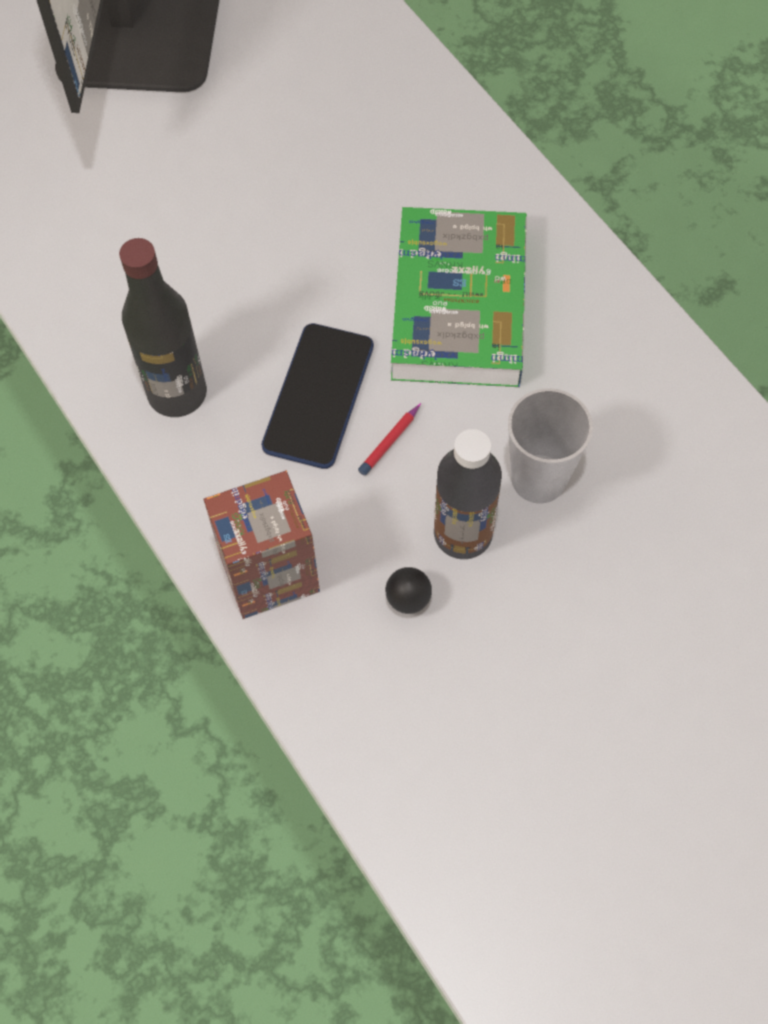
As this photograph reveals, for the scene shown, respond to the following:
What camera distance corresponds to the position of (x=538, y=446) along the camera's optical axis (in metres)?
1.312

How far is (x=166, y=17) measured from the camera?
1.558 metres

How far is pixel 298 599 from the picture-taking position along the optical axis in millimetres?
1266

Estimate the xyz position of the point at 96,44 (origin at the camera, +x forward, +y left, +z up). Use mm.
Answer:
(1541, 322, 524)

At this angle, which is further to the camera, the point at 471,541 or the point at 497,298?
the point at 497,298

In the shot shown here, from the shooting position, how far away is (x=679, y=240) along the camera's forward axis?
7.312 ft

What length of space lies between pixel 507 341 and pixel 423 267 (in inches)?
4.69

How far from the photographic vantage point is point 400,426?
1332 millimetres

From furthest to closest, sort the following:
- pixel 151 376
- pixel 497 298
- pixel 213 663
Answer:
pixel 213 663
pixel 497 298
pixel 151 376

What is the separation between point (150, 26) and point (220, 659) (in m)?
0.846

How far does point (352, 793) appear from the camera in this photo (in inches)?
46.90

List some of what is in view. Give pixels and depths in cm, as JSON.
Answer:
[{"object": "ball", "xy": [408, 590], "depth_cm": 122.6}]

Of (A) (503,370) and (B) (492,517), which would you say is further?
(A) (503,370)

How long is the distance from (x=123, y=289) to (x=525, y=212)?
0.428 meters

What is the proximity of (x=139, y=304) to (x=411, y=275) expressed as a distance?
30.6 cm

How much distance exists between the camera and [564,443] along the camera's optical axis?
1290 mm

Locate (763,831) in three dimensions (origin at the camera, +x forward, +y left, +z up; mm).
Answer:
(1175, -324, -273)

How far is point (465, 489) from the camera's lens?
45.79 inches
